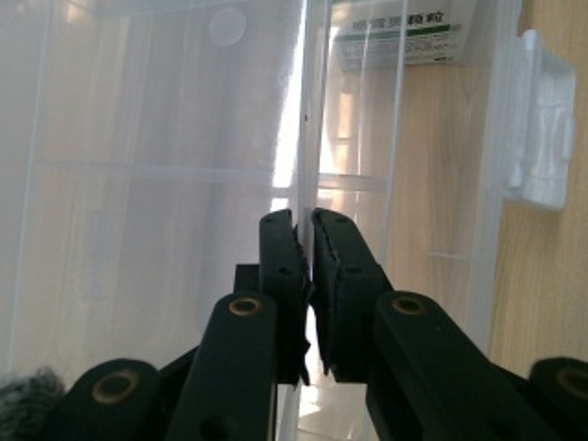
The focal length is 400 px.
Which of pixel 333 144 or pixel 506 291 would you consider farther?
pixel 333 144

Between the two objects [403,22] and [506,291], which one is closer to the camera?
[403,22]

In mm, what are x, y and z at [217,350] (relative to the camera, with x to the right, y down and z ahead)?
(-12, 20, 61)

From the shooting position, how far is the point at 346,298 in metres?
0.080

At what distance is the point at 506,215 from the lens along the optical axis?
0.249 m

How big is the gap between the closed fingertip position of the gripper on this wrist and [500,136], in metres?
0.103

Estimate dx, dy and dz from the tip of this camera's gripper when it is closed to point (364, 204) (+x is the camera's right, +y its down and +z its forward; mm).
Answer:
(47, -18, 159)

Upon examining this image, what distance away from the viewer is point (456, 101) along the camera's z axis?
260mm

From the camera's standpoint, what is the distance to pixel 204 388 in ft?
0.177

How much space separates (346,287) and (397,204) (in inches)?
7.74

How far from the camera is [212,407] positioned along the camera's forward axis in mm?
51

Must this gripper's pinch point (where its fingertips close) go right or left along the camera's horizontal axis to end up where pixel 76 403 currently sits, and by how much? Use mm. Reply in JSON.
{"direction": "left", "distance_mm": 30}

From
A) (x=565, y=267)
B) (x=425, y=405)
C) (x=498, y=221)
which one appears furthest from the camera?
(x=565, y=267)

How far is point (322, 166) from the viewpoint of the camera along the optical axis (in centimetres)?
28.3

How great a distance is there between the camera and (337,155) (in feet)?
0.919

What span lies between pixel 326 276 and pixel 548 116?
0.159 m

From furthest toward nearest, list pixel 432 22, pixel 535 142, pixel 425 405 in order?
pixel 432 22 > pixel 535 142 > pixel 425 405

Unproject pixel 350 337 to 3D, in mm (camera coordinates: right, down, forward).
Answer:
(11, 23, 80)

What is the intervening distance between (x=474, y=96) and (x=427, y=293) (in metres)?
0.126

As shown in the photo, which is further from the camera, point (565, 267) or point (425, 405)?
point (565, 267)

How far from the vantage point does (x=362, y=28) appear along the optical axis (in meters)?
0.231

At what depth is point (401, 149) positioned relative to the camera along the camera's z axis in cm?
26.8

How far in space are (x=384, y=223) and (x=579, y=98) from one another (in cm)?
12.9

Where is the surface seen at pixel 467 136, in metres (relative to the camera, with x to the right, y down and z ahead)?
(0.107, -0.052, 0.257)

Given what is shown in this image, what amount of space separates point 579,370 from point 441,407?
2.5cm

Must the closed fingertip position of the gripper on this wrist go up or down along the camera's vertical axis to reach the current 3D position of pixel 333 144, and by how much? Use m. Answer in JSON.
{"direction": "up", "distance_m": 0.060}

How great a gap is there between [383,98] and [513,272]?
0.445 feet
